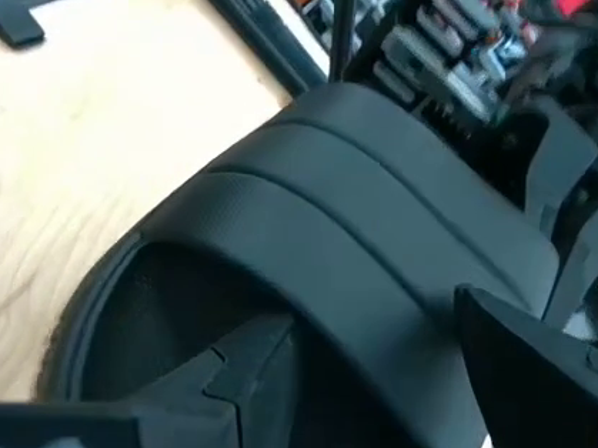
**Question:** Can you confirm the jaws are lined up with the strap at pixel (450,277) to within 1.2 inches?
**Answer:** Yes.

